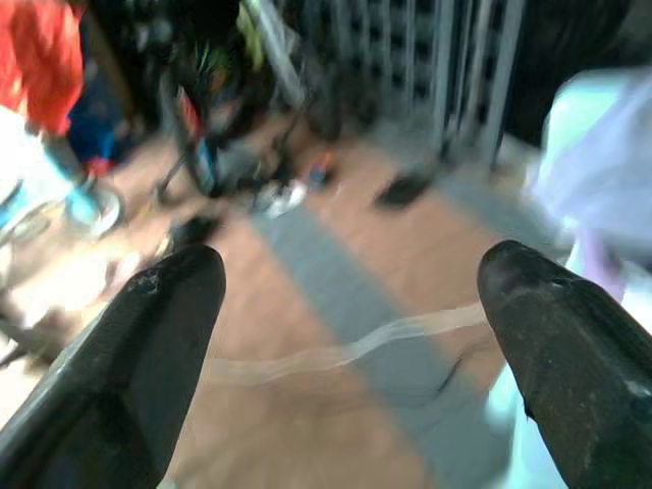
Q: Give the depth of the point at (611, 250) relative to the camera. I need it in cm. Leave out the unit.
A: 30.3
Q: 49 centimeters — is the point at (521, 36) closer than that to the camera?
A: No.
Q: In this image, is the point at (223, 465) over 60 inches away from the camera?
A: No.
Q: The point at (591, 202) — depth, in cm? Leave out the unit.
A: 32.3
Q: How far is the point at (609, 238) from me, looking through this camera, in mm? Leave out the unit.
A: 304
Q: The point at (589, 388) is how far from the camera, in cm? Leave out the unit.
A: 6.2
